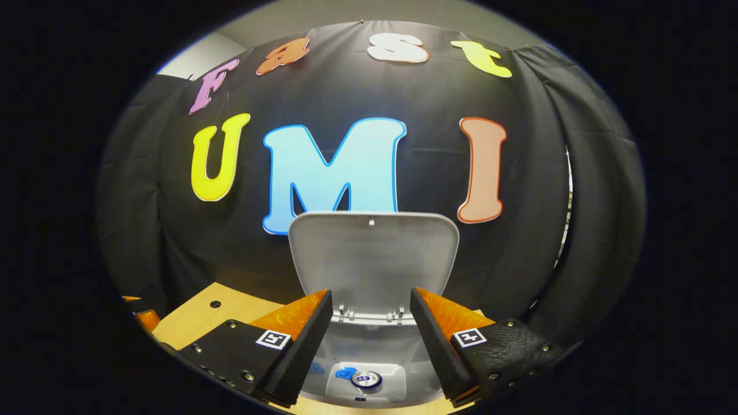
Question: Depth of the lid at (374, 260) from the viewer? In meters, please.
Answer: about 0.200m

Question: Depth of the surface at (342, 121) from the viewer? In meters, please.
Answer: about 0.364m

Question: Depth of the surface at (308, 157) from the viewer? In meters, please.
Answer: about 0.375m

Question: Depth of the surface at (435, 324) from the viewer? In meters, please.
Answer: about 0.084m

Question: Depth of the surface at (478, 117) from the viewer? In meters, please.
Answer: about 0.340m

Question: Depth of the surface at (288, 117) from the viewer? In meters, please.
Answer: about 0.370m

